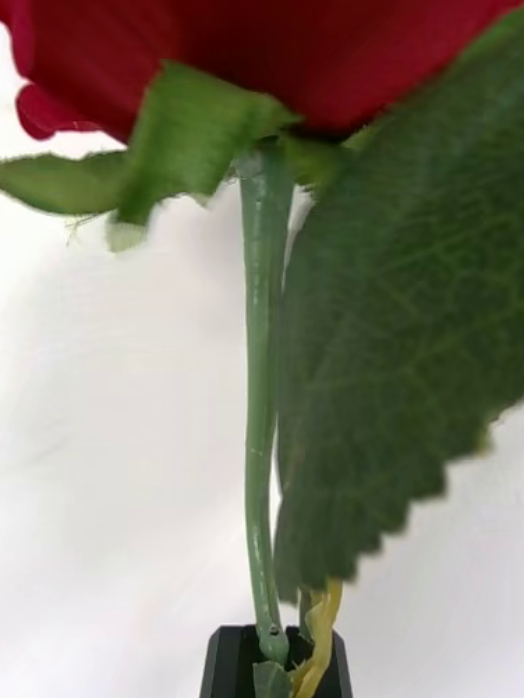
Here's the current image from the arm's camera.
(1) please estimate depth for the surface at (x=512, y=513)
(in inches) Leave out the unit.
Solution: 6.9
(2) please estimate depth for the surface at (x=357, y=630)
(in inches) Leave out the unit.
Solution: 6.8
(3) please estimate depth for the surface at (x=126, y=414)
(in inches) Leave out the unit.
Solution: 6.6
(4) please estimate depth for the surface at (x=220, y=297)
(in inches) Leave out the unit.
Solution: 6.6
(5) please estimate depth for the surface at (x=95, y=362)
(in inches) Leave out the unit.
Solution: 6.5
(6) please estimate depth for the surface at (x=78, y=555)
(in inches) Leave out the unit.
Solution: 6.5
